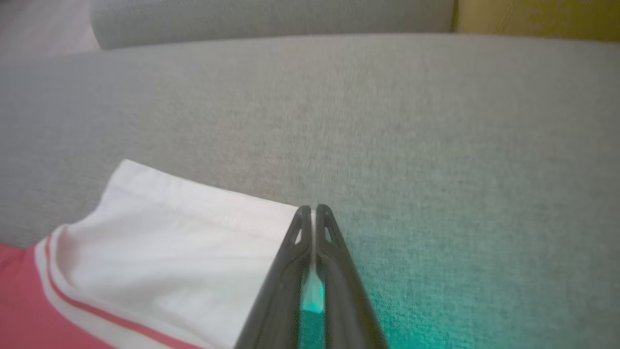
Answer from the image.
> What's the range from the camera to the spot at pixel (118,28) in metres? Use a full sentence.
The spot at pixel (118,28) has a depth from the camera of 0.351 m.
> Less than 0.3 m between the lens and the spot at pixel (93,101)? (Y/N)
Y
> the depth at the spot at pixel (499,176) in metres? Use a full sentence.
Measured from the camera, the spot at pixel (499,176) is 0.110 m away.
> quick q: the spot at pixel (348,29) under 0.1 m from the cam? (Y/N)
N
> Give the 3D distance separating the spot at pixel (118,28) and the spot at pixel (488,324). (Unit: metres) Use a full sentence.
The distance separating the spot at pixel (118,28) and the spot at pixel (488,324) is roughly 0.542 m.
